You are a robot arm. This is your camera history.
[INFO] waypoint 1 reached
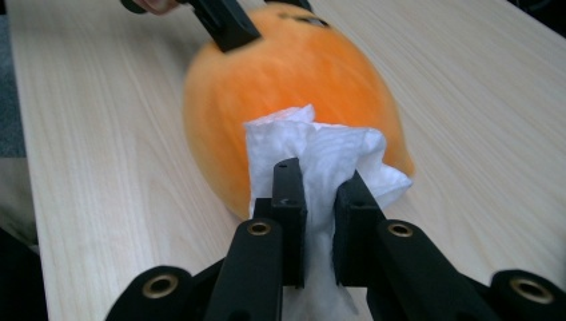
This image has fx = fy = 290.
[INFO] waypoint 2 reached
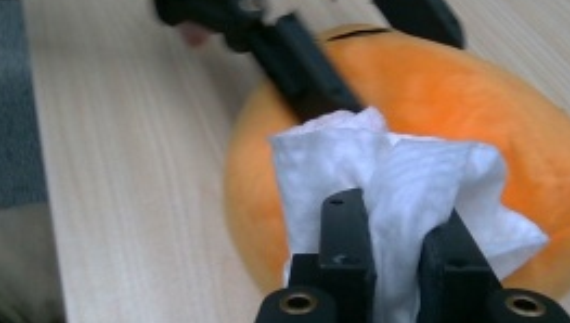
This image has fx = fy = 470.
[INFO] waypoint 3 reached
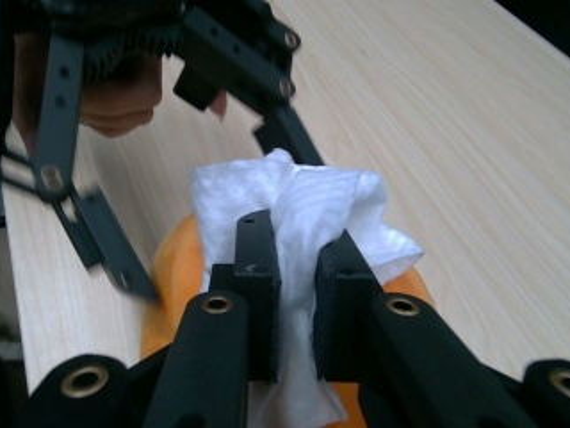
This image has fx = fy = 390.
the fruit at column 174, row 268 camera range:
106 millimetres
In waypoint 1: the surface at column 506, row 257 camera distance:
199 millimetres
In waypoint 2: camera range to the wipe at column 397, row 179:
91 millimetres
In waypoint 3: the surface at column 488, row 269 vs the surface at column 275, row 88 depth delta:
135 millimetres
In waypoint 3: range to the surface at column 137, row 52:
140 millimetres
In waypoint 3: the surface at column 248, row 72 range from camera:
144 millimetres
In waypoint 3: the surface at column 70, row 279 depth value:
213 millimetres
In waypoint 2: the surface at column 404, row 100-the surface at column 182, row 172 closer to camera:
the surface at column 404, row 100
